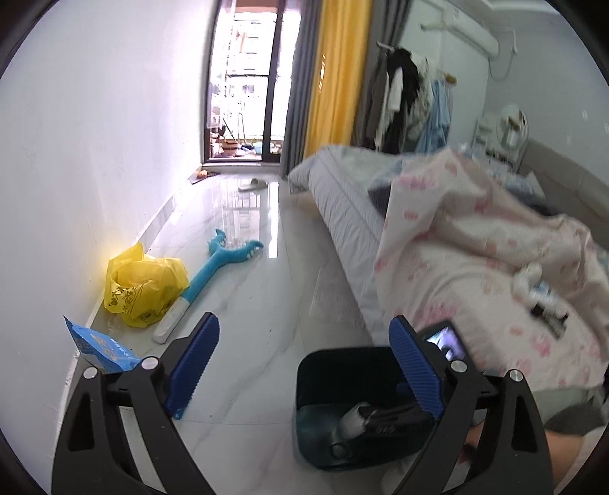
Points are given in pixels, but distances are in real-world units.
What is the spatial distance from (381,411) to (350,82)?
209.4 cm

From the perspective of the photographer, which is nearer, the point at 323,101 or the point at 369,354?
the point at 369,354

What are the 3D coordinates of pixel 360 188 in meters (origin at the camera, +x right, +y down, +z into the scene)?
(0.178, -0.199, 0.694)

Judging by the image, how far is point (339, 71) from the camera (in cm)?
146.5

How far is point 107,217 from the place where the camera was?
0.625m

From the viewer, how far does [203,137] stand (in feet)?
6.214

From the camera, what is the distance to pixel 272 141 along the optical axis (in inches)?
82.17

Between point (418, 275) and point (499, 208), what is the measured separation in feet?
0.936

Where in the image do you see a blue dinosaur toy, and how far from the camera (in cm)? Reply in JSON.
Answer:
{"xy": [202, 277], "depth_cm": 83.9}

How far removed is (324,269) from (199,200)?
103.0 centimetres

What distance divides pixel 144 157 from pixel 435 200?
1174 mm

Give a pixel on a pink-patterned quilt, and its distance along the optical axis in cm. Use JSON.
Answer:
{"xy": [476, 247], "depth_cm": 37.7}

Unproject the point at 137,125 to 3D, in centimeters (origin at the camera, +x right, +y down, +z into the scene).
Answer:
(-73.2, -56.3, 73.2)

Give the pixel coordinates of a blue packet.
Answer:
(103, 347)

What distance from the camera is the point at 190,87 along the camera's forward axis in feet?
4.174

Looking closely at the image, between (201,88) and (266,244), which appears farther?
(201,88)

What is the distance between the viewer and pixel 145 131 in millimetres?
818

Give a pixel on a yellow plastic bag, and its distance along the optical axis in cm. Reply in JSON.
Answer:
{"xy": [144, 286], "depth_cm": 60.4}

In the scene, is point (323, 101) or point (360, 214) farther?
point (323, 101)

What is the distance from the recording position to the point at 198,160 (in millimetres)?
1859

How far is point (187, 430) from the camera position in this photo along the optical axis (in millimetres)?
415

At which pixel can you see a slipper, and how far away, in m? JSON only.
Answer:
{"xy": [252, 184], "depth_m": 1.733}
